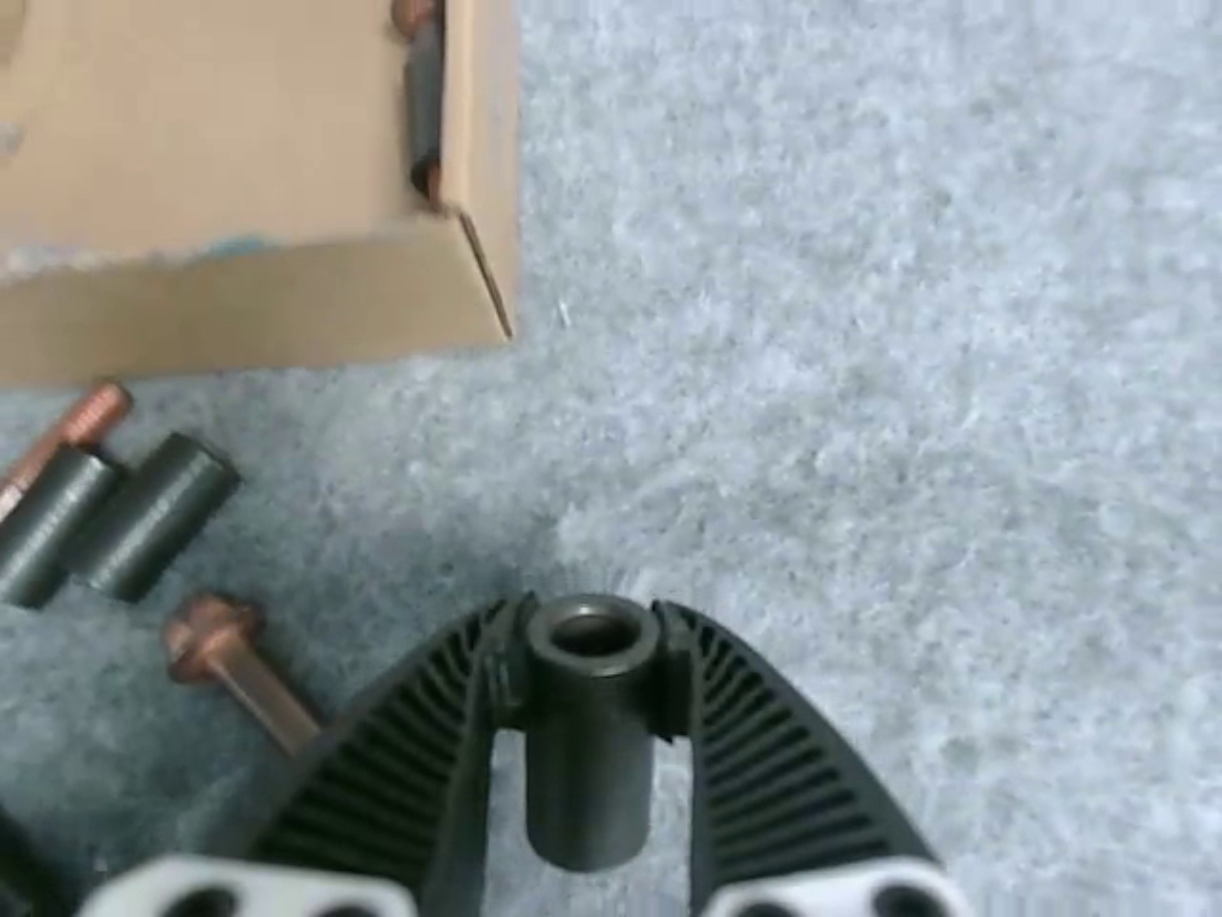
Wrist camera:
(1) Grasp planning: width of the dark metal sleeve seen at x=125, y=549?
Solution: 1.8 cm.
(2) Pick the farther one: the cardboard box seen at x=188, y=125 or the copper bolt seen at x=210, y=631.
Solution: The cardboard box.
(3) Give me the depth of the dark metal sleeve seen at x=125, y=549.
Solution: 17.7 cm.
